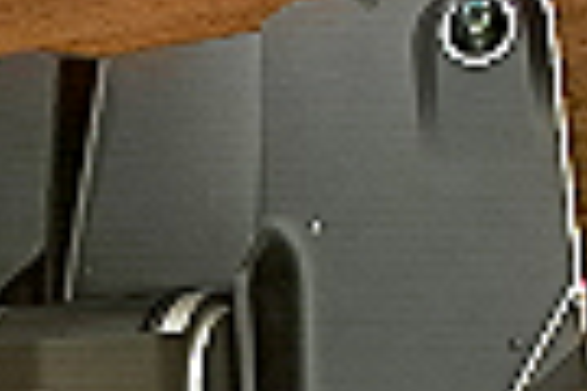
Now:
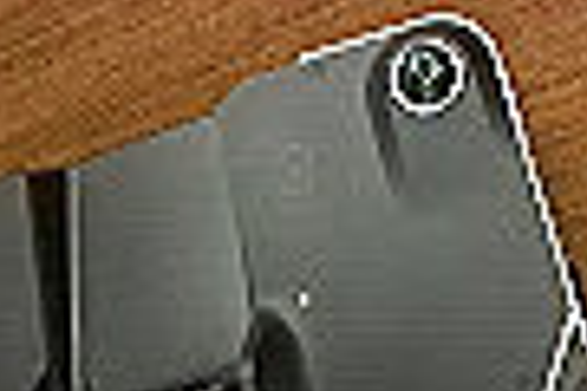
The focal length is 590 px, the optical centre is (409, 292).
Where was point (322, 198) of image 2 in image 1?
[350, 130]
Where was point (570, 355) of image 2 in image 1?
[563, 326]
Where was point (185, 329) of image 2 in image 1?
[189, 235]
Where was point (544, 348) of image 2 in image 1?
[539, 315]
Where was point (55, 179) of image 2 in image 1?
[87, 66]
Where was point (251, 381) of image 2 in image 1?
[245, 290]
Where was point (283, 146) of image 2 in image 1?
[321, 72]
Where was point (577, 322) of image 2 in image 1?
[574, 297]
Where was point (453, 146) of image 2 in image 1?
[489, 103]
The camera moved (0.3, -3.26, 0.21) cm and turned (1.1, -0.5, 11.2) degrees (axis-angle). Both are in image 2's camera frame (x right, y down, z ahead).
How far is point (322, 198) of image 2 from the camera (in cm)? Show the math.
Same point in image 1: (350, 130)
Lens distortion: small
With the camera's turn undone = (350, 130) rotated by (-1.1, 0.5, -11.2) degrees = (326, 156)
Shift in y = 156 − 198 = -42 px
Pixels from centre = 156 − 292 = -136 px
Depth = (focal length × move down − pixels from centre × move ahead) / shift = (590 × (-3.26) − (-136) × 0.21) / (-42) = (-1923.4 − (-28.56)) / (-42) = -1894.84 / (-42) = 45.1 cm
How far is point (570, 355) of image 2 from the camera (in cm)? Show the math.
Same point in image 1: (563, 326)
Lens distortion: small
With the camera's turn undone = (563, 326) rotated by (-1.1, 0.5, -11.2) degrees = (573, 306)
Shift in y = 306 − 355 = -49 px
Pixels from centre = 306 − 292 = 14 px
Depth = (focal length × move down − pixels from centre × move ahead) / shift = (590 × (-3.26) − 14 × 0.21) / (-49) = (-1923.4 − 2.94) / (-49) = -1926.34 / (-49) = 39.3 cm
